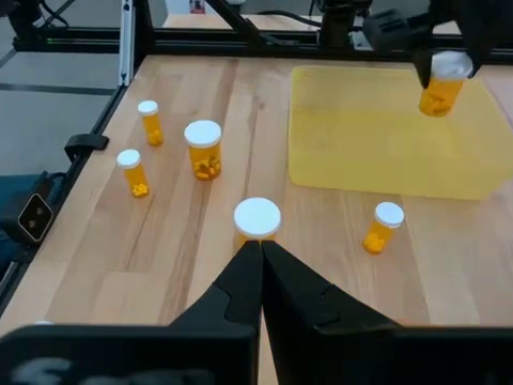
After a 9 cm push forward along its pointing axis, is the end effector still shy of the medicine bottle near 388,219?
yes
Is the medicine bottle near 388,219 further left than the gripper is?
no
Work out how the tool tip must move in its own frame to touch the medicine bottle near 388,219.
14.6 cm to the right, 8.4 cm down and 20.6 cm forward
